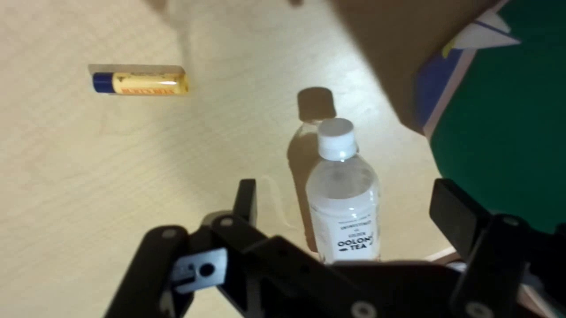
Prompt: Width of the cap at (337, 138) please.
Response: 3.0 cm.

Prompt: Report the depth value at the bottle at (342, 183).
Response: 26.2 cm.

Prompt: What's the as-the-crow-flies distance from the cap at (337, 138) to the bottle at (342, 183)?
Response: 3.8 cm.

